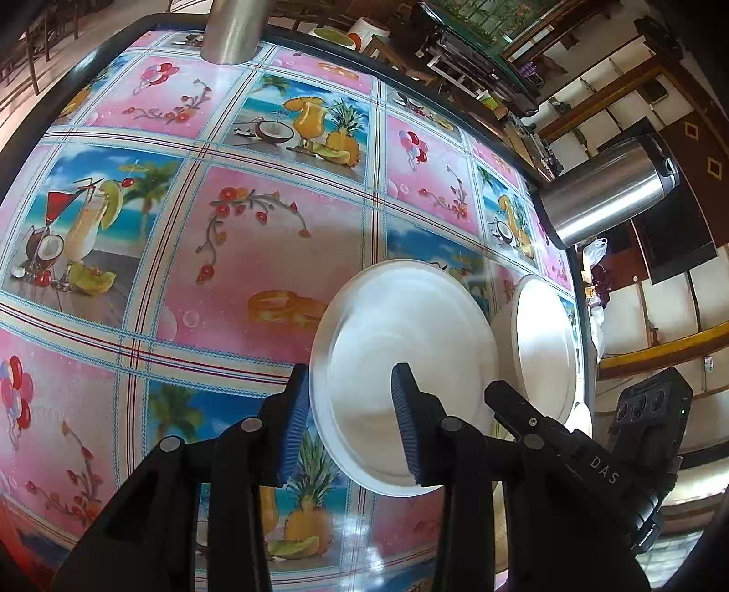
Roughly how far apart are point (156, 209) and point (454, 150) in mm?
336

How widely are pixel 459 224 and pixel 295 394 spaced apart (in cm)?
24.4

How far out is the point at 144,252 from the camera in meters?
0.134

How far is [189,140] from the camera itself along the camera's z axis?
16.3 centimetres

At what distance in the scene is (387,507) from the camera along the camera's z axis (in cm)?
15.6

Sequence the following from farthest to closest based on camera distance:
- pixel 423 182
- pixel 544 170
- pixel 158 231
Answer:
pixel 544 170 > pixel 423 182 > pixel 158 231

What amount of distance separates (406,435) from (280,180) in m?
0.182

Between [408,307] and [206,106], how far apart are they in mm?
233

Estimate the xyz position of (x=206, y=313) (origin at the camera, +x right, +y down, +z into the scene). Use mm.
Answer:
(-81, 9, 144)

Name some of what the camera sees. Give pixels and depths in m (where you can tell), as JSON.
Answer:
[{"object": "steel cup", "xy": [233, 31]}, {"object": "table", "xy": [254, 255], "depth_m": 0.167}, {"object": "steel flask", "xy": [610, 186]}, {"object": "white plate", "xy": [406, 347], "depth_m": 0.181}]

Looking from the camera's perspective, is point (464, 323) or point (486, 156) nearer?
point (464, 323)

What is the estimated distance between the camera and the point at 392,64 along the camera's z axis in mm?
1064

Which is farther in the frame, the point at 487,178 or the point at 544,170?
the point at 544,170

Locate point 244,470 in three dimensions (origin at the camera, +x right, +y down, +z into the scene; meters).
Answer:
(-0.027, 0.044, 0.058)

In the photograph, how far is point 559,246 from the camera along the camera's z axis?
0.403 m

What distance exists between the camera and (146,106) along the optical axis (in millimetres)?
150

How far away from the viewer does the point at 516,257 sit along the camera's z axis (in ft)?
1.019

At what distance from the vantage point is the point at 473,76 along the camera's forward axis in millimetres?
1183
